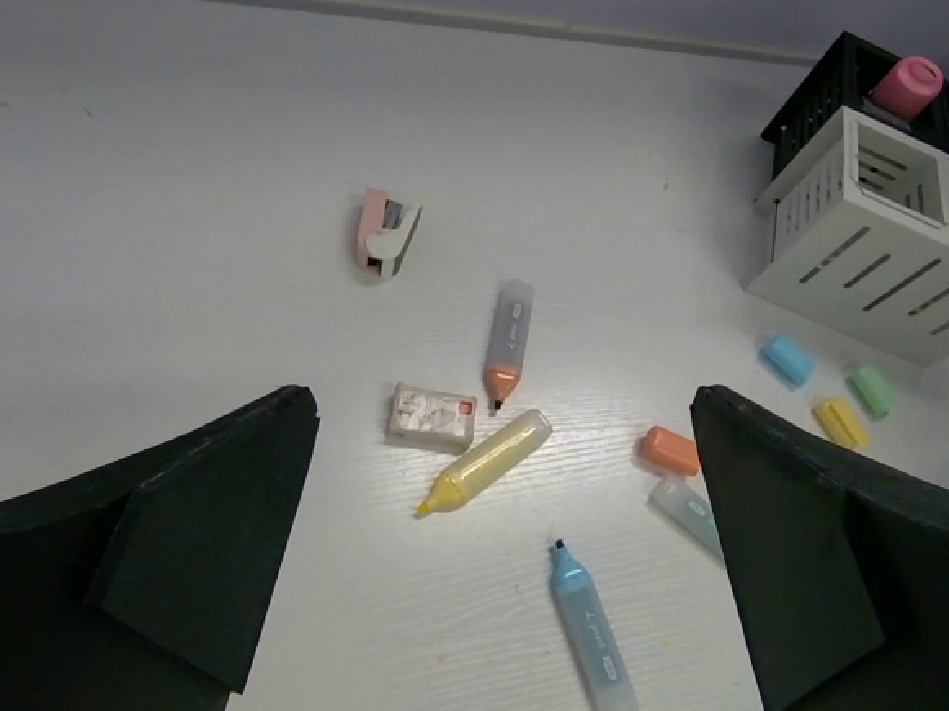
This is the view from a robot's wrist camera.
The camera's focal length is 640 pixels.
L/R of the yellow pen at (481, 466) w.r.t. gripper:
left
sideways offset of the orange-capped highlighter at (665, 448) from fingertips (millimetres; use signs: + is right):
+101
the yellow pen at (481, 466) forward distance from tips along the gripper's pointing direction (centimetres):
10.2
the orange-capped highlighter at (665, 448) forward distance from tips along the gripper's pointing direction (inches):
5.1
